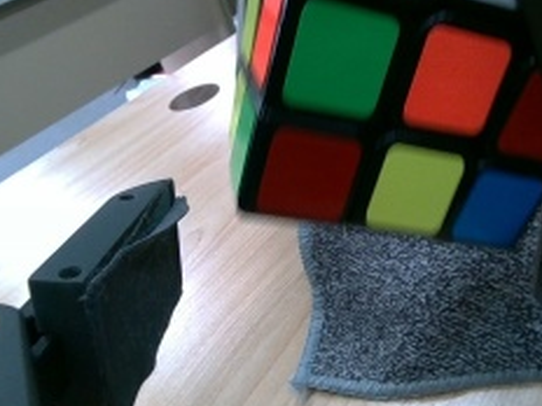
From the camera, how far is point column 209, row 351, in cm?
About 22.2 cm.
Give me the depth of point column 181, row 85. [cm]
About 50.7 cm.
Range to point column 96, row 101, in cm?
About 168.7 cm.
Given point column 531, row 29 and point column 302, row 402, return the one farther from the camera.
Point column 302, row 402.
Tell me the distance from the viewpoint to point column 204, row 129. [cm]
About 40.8 cm.
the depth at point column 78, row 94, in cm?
About 159.9 cm.
